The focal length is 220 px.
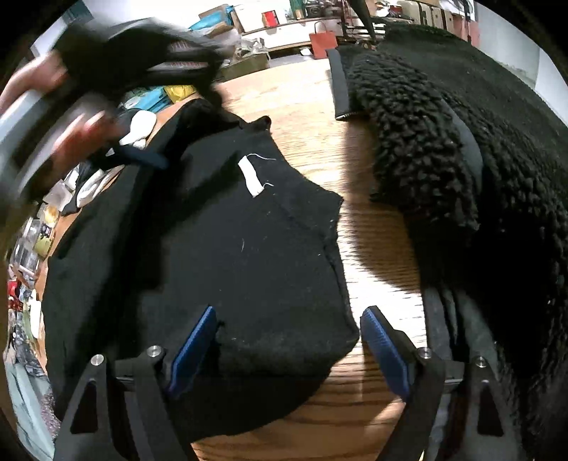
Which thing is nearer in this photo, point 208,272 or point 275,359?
point 275,359

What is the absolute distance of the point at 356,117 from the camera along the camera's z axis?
7.38 inches

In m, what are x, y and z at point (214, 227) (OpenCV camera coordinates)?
(-0.056, -0.015, 0.166)

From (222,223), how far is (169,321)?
0.284 feet

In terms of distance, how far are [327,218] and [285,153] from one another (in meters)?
0.085

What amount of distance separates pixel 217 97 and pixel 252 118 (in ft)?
0.376

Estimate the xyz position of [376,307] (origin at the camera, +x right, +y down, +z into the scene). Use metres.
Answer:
(0.047, 0.032, 0.102)

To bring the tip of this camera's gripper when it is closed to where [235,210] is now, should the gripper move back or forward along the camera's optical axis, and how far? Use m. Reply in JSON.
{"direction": "forward", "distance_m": 0.039}

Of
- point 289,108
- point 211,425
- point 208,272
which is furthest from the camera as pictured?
point 289,108

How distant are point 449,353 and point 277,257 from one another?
122 mm

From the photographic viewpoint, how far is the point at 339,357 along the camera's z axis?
10.4 centimetres

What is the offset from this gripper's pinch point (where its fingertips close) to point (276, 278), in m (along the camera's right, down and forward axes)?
(-0.007, -0.016, 0.006)

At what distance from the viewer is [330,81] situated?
0.800 feet

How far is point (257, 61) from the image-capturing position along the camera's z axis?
1345 mm

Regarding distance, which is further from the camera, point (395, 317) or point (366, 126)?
point (366, 126)

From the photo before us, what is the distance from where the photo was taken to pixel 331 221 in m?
0.141

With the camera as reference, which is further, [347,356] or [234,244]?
[234,244]

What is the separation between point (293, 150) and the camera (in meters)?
0.186

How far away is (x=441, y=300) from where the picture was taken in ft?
0.320

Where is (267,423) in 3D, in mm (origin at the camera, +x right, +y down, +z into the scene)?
(-10, 104, 97)

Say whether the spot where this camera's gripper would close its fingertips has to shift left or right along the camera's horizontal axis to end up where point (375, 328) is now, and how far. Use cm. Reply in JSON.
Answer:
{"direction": "right", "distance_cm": 4.1}

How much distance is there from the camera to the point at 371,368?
3.87 inches

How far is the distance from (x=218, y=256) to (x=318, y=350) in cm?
9.4

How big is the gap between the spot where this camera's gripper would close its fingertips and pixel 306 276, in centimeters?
2.2

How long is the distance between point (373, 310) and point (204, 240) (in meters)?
0.130

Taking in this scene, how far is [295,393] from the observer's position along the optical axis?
10.2cm

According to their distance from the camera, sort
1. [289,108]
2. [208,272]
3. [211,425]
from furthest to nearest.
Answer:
1. [289,108]
2. [208,272]
3. [211,425]
